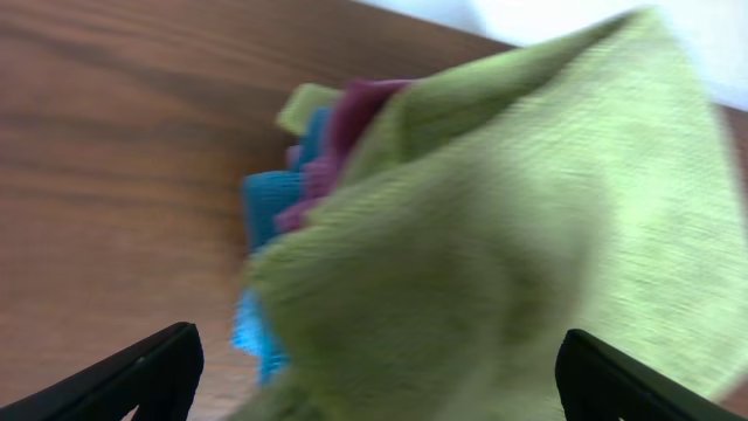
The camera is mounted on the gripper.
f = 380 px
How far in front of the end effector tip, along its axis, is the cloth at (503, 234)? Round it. 0.02 m
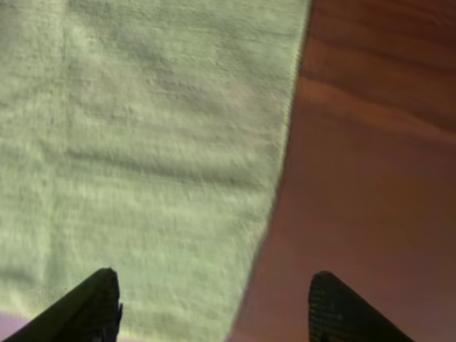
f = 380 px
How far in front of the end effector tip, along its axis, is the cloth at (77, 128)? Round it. 0.18 m
